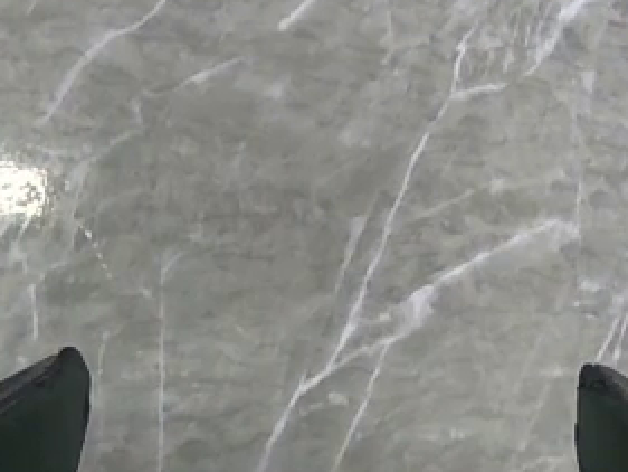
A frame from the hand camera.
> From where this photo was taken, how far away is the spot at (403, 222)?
About 38.1cm from the camera.
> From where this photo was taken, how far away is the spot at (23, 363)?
About 32.4cm from the camera.
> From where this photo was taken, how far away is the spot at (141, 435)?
About 33.6cm from the camera.
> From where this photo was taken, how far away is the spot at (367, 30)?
About 38.1cm from the camera.
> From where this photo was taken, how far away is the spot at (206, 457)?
About 34.4cm from the camera.
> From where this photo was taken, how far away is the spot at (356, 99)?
About 37.7cm from the camera.
